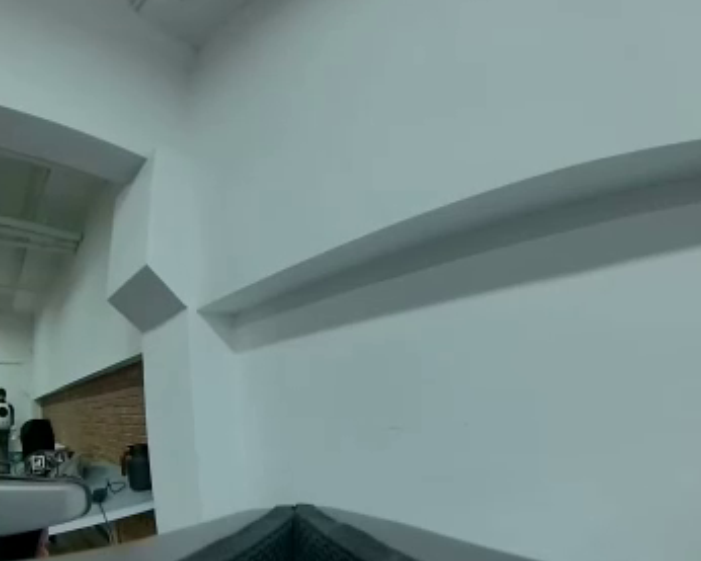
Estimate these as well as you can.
- depth to point (319, 169): 815 mm
- depth to point (446, 250): 757 mm
- depth to point (290, 450): 830 mm
- depth to point (430, 343): 722 mm
- depth to point (136, 497): 914 mm
- depth to point (315, 100): 892 mm
